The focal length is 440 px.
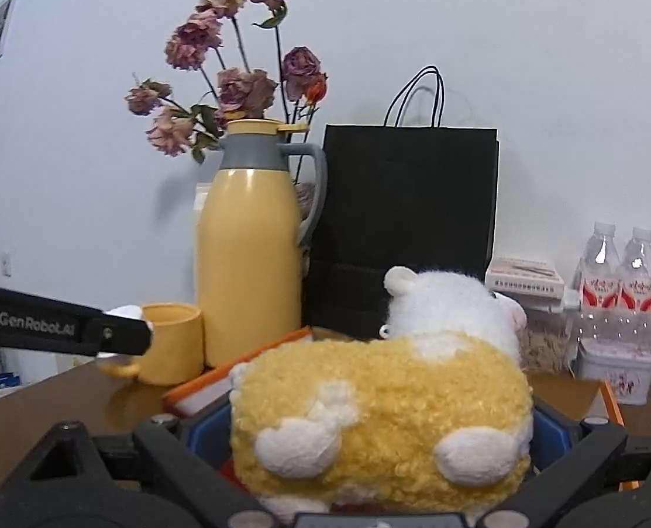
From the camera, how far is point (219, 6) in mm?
541

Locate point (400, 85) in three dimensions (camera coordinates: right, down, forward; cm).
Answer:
(11.5, -29.4, 66.4)

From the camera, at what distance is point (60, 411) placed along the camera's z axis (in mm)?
386

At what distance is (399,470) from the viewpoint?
8.6 centimetres

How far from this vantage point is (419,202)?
563mm

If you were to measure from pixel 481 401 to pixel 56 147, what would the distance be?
1373 millimetres

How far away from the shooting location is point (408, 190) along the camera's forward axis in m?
0.57

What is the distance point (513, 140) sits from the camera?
0.60 m

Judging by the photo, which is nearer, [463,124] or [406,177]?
[406,177]

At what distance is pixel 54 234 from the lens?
113.1 cm

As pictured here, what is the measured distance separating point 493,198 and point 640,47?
382mm

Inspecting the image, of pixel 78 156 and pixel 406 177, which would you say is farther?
pixel 78 156

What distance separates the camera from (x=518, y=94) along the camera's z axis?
586mm

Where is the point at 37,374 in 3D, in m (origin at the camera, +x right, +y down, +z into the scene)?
(-1.070, 0.374, 1.303)

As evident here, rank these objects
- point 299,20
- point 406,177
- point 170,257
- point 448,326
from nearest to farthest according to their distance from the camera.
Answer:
point 448,326, point 406,177, point 299,20, point 170,257

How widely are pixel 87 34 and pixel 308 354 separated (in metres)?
1.35

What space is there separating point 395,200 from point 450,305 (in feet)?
1.47

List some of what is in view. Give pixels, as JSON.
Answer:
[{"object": "tin", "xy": [614, 374]}]
